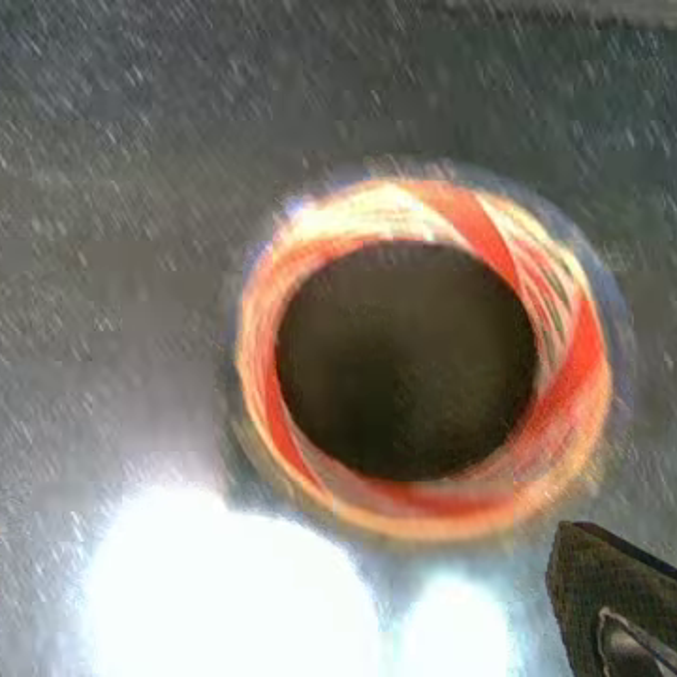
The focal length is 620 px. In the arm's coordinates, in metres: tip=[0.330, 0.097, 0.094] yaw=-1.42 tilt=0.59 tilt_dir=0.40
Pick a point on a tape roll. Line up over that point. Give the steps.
Tape roll: at (424, 506)
Where the gripper would land: (304, 490)
Error right in the picture ≈ 0.028 m
Error up in the picture ≈ -0.002 m
Picture right, in the arm's axes = (cos(yaw), sin(yaw)) = (cos(-1.42), sin(-1.42)) = (0.150, -0.989)
Picture up, in the arm's axes = (-sin(yaw), cos(yaw)) = (0.989, 0.150)
Move = error right × picture right + error up × picture up = 0.028 × (0.150, -0.989) + (-0.002) × (0.989, 0.150) = (0.002, -0.028) m
New position = tip + move = (0.330, 0.097) + (0.002, -0.028) = (0.332, 0.069) m
Distance to move = √(0.002² + (-0.028)²) = 0.028 m
Lined up before moving (within 0.02 m)? 0.028 ≥ 0.02, so no
